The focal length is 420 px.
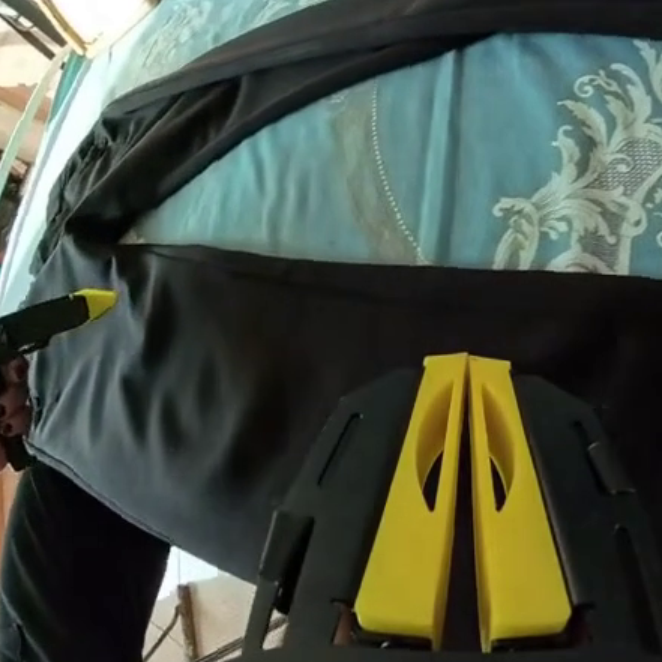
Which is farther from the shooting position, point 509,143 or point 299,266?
point 299,266

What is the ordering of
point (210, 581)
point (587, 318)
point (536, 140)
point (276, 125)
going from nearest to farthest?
point (587, 318) → point (536, 140) → point (276, 125) → point (210, 581)

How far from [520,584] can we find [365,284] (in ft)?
0.699

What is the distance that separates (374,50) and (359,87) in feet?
0.112

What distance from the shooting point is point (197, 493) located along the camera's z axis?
0.305 meters

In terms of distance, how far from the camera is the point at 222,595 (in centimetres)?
102.5

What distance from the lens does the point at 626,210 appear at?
0.179 m

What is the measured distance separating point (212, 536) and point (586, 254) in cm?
30.7

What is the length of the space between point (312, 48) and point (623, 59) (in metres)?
0.262

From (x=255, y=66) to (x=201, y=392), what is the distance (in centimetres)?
32.0

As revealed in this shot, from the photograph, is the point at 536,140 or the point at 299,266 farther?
the point at 299,266

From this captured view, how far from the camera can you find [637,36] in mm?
190

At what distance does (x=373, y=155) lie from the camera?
29.1 centimetres

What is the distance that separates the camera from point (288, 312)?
0.940ft

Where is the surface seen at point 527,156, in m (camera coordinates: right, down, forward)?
(0.110, -0.107, 0.220)

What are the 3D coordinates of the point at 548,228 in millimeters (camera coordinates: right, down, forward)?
(114, -58, 203)

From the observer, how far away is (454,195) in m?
0.244

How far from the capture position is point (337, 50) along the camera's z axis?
330mm

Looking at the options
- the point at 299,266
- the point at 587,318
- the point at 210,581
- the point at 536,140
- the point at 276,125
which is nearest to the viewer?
the point at 587,318

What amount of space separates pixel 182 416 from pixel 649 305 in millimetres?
330

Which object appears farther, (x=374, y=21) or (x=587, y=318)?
(x=374, y=21)

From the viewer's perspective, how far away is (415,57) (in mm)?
290

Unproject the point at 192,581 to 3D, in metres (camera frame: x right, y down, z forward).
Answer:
(-0.454, 0.707, 1.112)
